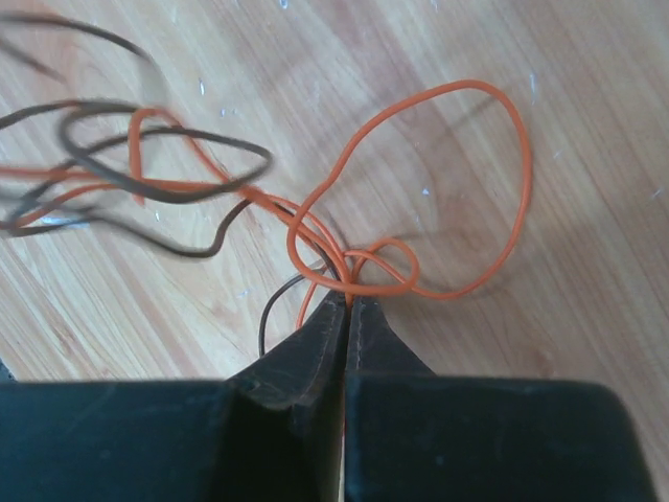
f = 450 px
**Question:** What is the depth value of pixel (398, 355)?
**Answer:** About 90 mm.

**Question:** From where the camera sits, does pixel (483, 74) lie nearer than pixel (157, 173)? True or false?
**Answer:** True.

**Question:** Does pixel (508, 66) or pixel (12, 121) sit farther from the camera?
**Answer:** Pixel (12, 121).

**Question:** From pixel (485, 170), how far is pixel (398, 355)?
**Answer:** About 61 mm.

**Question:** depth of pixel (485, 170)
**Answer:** About 122 mm.

